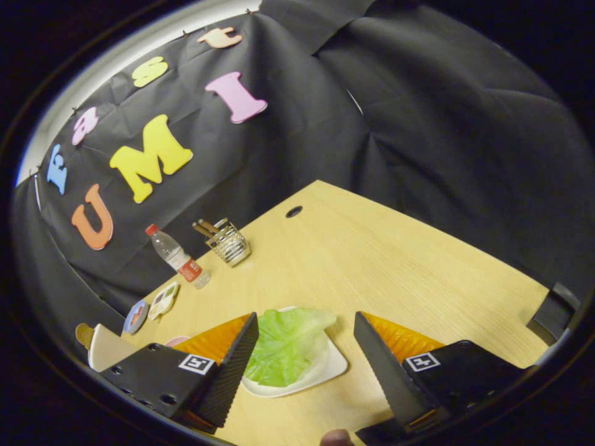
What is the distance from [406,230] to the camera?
27.1 centimetres

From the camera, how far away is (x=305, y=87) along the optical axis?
2.221 feet

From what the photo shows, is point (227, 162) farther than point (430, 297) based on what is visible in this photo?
Yes

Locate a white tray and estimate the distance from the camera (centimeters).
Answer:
(326, 369), 14.8 centimeters

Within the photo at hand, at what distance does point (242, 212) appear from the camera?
84.8cm

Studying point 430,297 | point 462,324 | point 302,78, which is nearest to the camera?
point 462,324

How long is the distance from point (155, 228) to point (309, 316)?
0.454m

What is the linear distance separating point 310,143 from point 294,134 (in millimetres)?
83

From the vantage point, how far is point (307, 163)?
83.8 centimetres

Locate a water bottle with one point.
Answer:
(178,257)

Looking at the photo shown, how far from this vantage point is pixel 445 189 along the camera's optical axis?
0.577 metres

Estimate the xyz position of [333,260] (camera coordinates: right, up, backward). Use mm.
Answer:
(56, -68, -309)

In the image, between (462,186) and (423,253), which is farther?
(462,186)

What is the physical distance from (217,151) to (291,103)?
39.1 cm

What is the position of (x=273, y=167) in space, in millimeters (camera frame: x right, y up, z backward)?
(-107, 270, -818)

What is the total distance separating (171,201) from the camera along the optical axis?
74.4 cm

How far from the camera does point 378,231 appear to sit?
305 millimetres

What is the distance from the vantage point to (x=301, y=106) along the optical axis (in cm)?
72.2

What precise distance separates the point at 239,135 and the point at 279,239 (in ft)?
1.858
